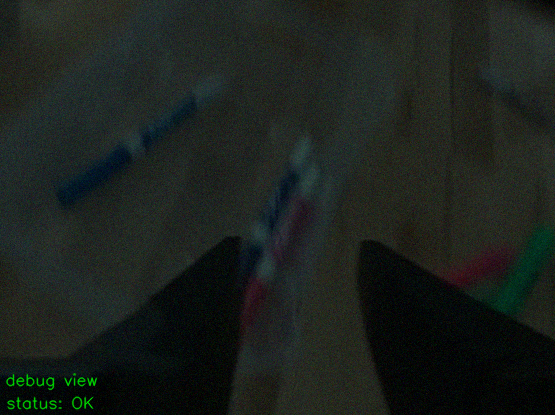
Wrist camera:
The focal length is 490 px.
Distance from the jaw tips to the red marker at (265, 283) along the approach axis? Estimated 13.5 centimetres.
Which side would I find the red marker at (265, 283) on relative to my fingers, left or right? I'd say left.
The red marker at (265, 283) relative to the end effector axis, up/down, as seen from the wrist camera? Around 8.8 centimetres down, I think.
